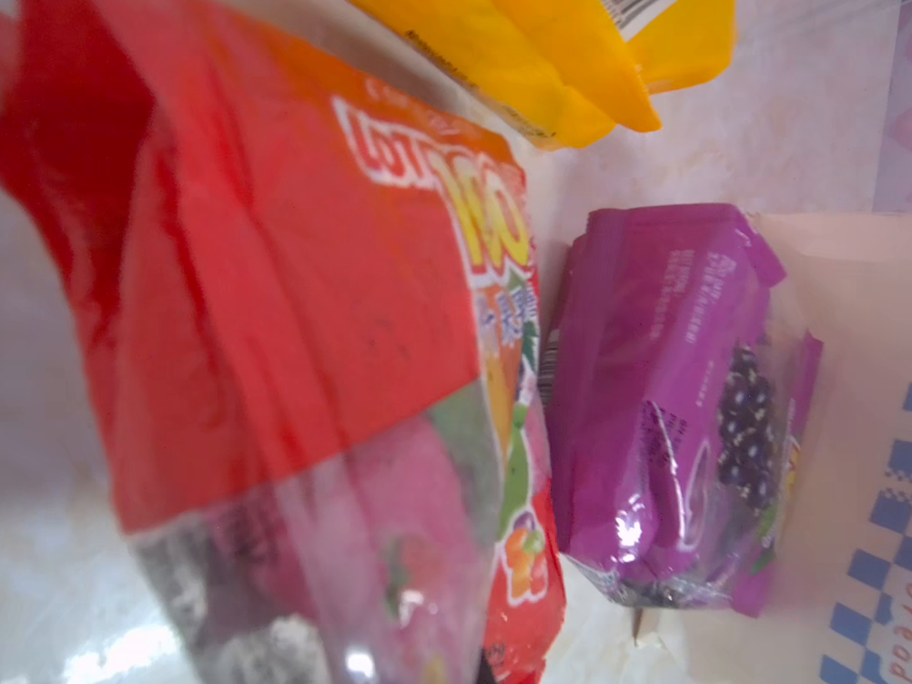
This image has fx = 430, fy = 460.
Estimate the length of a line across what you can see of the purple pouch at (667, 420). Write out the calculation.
Physical size ~ 14.8 cm
Edges: (629, 604), (714, 204)
Apparent size = sqrt((714 - 629)**2 + (604 - 204)**2) = 409 px
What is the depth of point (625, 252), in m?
0.157
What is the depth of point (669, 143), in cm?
23.6
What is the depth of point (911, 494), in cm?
17.3
